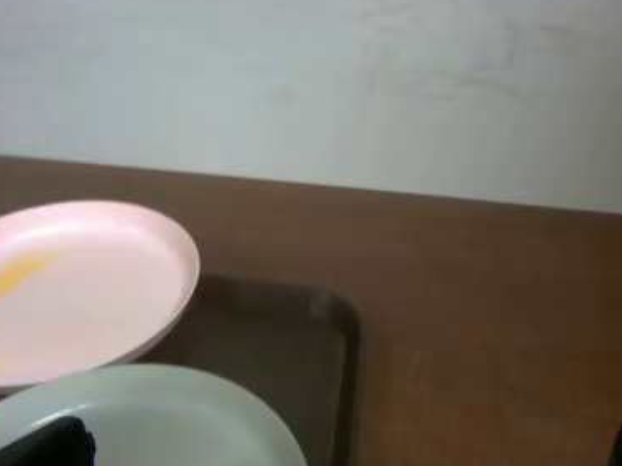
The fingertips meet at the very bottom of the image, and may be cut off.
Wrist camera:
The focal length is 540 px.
fingertips to the small black tray at x=270, y=334, forward component along the gripper's axis only? Reply in plain English.
Answer:
249 millimetres in the pointing direction.
Right or left: which way to slide the gripper toward the small black tray at x=270, y=334? Reply in plain English.
Answer:
I'd say left.
